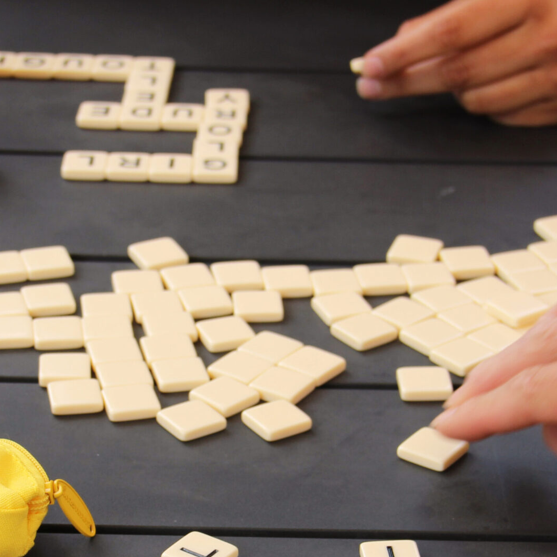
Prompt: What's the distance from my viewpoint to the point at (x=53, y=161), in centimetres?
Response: 74.0 cm

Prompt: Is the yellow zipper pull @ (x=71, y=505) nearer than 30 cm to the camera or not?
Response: No

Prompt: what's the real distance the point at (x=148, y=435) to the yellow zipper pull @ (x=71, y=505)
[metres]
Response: 0.070 m

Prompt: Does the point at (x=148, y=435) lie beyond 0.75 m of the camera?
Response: No

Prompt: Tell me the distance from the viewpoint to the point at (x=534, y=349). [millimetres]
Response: 526 mm

